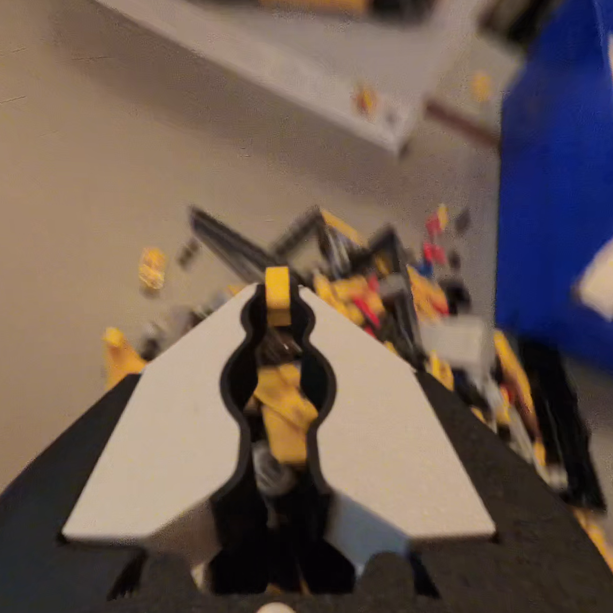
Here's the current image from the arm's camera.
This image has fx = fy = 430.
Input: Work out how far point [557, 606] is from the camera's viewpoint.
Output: 5.5 centimetres.
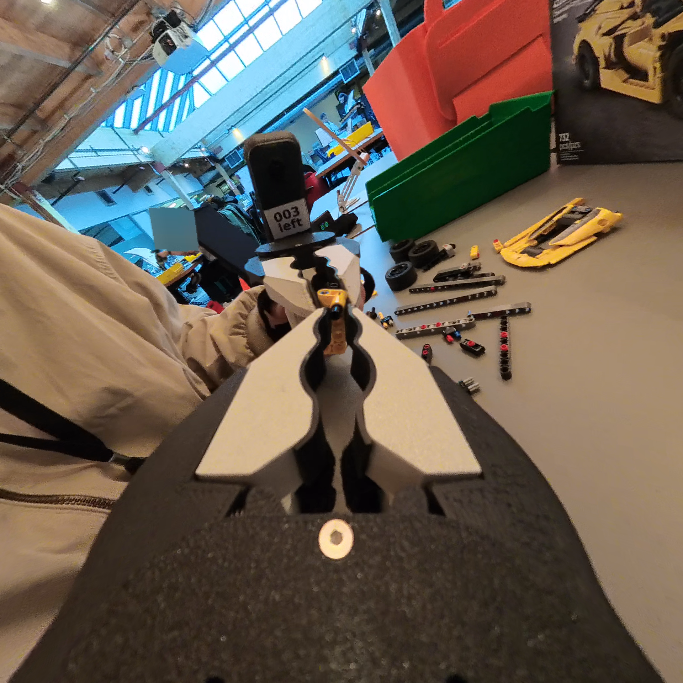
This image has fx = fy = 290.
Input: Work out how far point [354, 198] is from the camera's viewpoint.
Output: 109.5 centimetres.
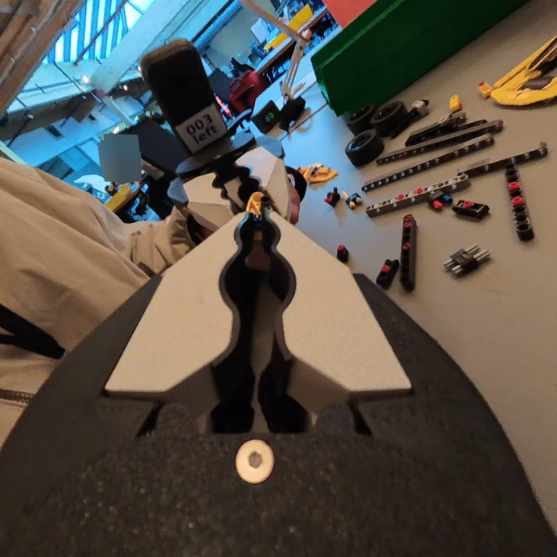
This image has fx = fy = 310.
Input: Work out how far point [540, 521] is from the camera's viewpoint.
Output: 5.3 centimetres.
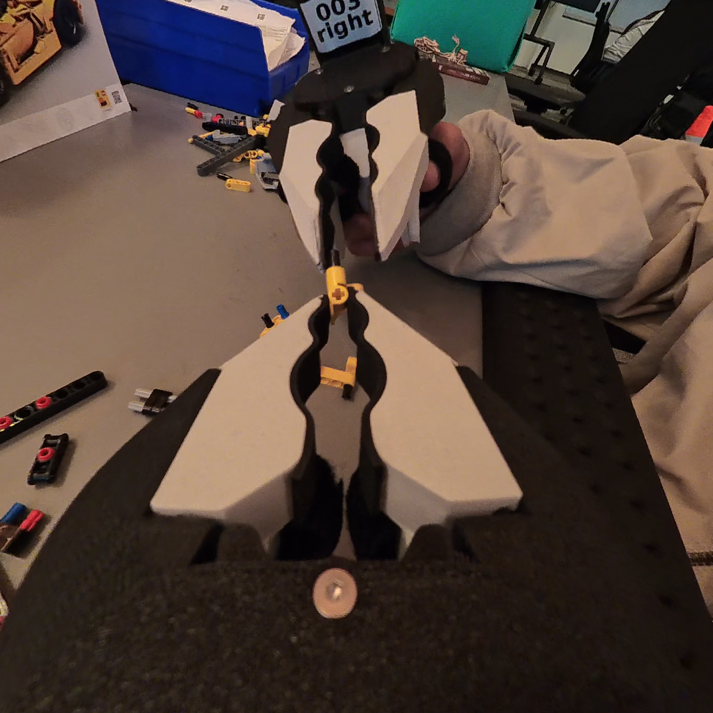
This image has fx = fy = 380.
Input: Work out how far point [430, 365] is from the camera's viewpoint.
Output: 9.8 centimetres.
